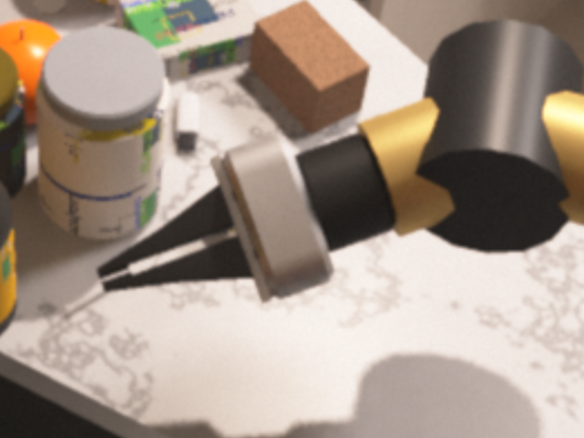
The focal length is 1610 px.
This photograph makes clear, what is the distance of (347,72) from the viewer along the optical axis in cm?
110.3

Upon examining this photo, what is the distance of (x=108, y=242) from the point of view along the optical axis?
1054mm

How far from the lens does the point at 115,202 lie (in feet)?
3.342

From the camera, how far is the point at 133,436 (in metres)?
0.883

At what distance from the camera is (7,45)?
3.484ft

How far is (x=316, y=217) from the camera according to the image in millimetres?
872
